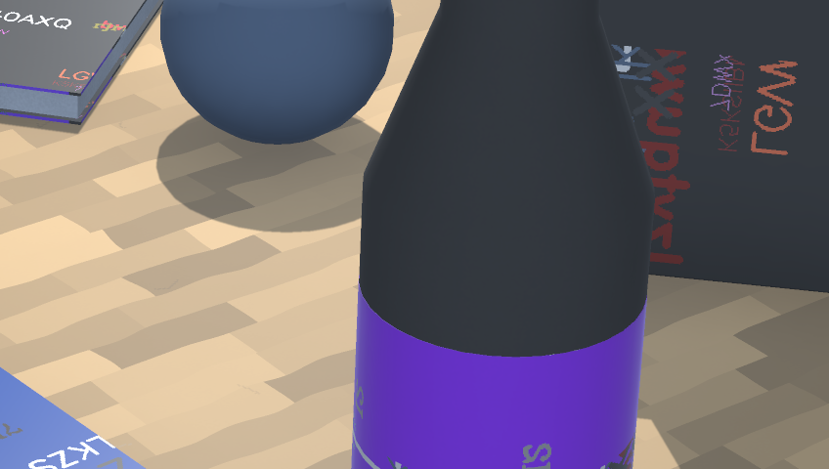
1. Of the surface at <767, 345> and the surface at <361, 333>, which lies nearer to the camera?
the surface at <361, 333>
2. Looking at this photo, what's the depth of the surface at <491, 431>? Use millimetres. No need to be exact.
around 688 millimeters
3. Based on this photo, what's the distance between the surface at <346, 325> and the surface at <281, 135>? Use millimetres. No need to be exact.
around 93 millimeters
4. depth check: the surface at <281, 135> vs the surface at <375, 286>, which is farther
the surface at <281, 135>
5. Compute the depth of the surface at <346, 325> in camera coordinates. Use millimetres. No need to be exact.
around 918 millimeters
6. Tell me how far into the scene the surface at <51, 61> sits, measured from the camera. Use millimetres. No need to be exact.
around 1032 millimeters
7. Kindly provide the distance between the surface at <491, 431> and the surface at <375, 286>. Use millimetres. No need to be exact.
around 38 millimeters
8. I want to know how far the surface at <767, 345> is from the surface at <51, 61>. Use millimetres. No need to be exact.
around 249 millimeters
